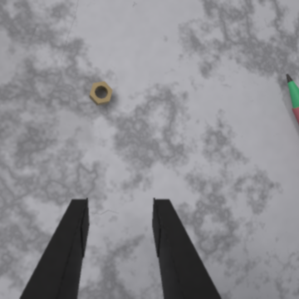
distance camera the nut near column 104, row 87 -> 166 millimetres
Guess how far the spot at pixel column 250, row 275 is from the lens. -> 193 millimetres
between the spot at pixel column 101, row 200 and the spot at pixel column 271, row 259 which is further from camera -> The spot at pixel column 271, row 259
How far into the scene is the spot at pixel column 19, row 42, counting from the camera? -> 158 millimetres
